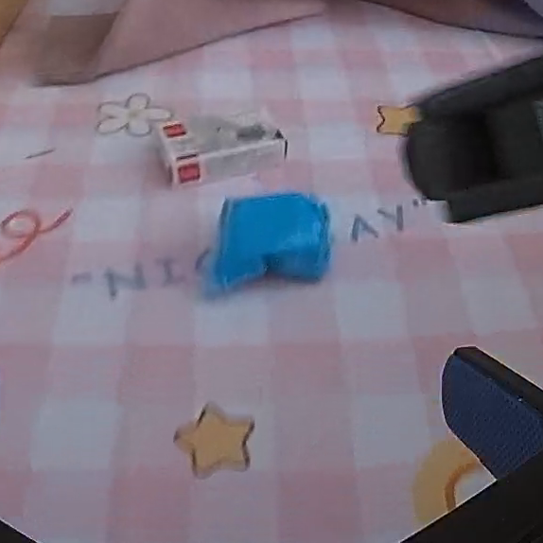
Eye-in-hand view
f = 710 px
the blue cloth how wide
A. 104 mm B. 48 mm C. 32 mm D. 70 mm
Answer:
C
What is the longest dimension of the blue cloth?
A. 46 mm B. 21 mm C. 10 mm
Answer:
A
